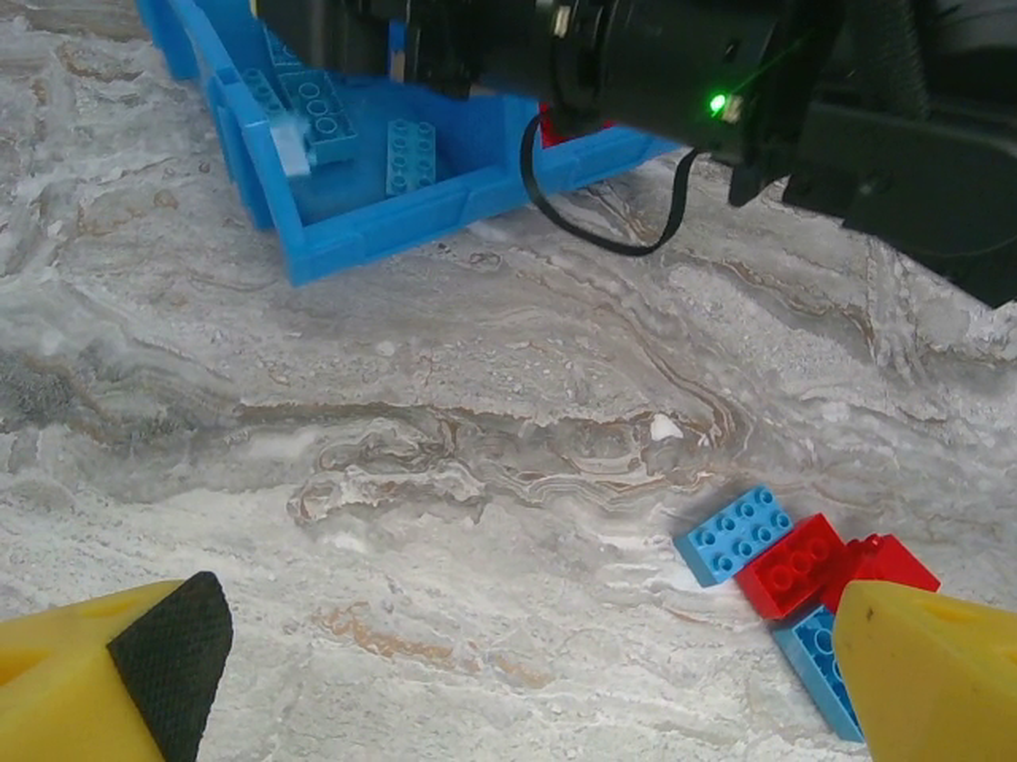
Q1. Before the grasp: does the blue brick located at (x=725, y=543) fit within a 6.6 centimetres grip aperture? Write 1 for yes and 0 for no.
A1. 1

Q2. What is the direct line distance between the blue brick located at (x=725, y=543) and the blue lego located at (x=410, y=142)?
A2. 32.1 centimetres

Q3. Of the blue brick located at (x=725, y=543) and the blue lego located at (x=410, y=142), which has the smaller depth?
A3. The blue brick

